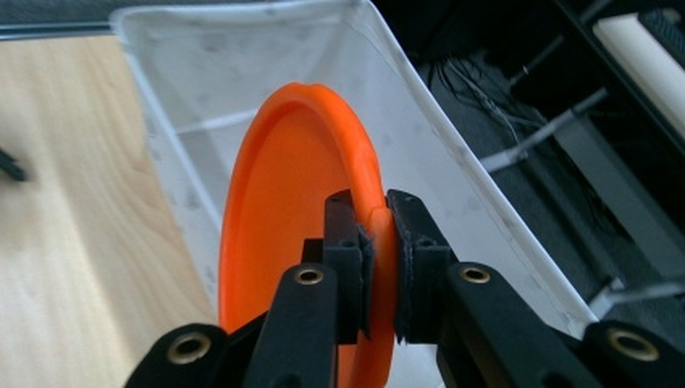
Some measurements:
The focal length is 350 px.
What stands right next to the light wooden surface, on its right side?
A white, open-topped fabric bin stands next to the wooden surface.
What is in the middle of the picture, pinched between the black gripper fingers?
It is a round orange disc with a raised rim, like a frisbee or a plate.
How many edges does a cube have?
Twelve edges
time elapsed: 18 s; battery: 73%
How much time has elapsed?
The elapsed time is 18 s.
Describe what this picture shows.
A black gripper holds an orange disc over a white fabric bin, with a light wooden surface on the left and cables and metal legs on a dark floor to the right.
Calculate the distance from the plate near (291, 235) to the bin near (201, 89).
about 30.5 centimetres
